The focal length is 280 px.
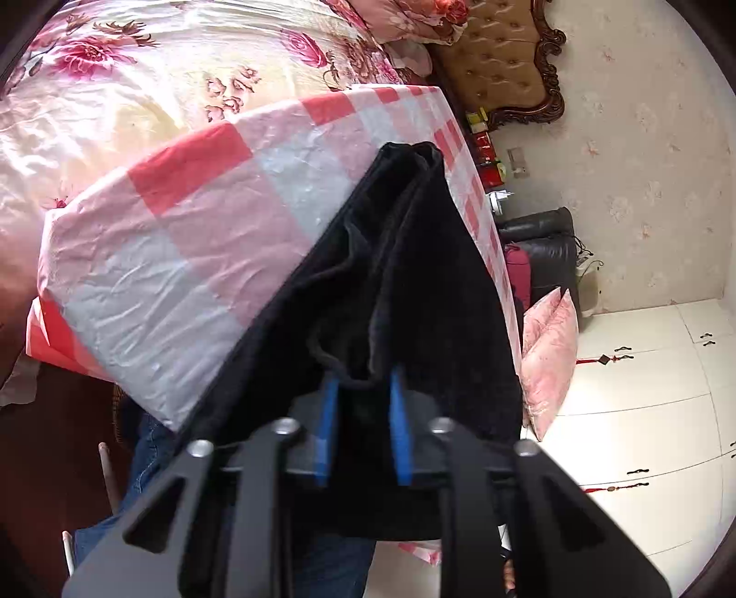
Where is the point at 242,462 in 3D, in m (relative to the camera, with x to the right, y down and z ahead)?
(-0.034, 0.043, 0.064)

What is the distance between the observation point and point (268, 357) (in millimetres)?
106

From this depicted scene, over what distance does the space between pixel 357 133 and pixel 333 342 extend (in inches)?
6.07

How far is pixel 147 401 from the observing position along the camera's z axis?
2.92 inches

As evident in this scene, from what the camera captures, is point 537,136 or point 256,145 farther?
point 537,136

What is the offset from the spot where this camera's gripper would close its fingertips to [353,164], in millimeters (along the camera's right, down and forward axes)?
(-8, -128, 44)

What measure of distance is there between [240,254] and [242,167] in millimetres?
41

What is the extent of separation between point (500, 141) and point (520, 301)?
885 millimetres

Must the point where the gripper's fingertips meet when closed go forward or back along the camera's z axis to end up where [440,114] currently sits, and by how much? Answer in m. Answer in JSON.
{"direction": "forward", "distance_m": 0.256}

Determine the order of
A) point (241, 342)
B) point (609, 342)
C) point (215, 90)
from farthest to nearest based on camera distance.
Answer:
1. point (609, 342)
2. point (215, 90)
3. point (241, 342)

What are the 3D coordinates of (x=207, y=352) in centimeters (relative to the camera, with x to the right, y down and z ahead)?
(-6.0, 1.8, 9.4)

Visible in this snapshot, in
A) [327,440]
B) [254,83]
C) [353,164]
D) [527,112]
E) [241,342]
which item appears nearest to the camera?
[327,440]

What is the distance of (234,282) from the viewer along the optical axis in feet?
0.344

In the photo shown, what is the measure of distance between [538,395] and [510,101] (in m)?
1.418

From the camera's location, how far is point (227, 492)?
6.2cm

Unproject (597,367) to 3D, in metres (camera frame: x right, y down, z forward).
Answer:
(1.370, 0.378, 1.242)

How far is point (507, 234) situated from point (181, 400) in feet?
4.846

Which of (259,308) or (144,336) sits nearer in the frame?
(144,336)

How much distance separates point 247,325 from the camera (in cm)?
10.8

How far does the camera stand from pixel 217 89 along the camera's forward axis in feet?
0.968

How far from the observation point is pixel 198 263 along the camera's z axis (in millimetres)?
93

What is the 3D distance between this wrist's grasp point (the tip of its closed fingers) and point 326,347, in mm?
25

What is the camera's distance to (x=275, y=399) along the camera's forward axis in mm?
105

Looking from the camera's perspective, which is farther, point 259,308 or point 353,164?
point 353,164

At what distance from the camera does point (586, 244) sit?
52.46 inches

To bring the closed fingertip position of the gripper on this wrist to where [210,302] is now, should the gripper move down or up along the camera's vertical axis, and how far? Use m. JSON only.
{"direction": "up", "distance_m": 0.035}

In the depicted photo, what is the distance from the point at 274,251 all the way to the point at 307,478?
94mm
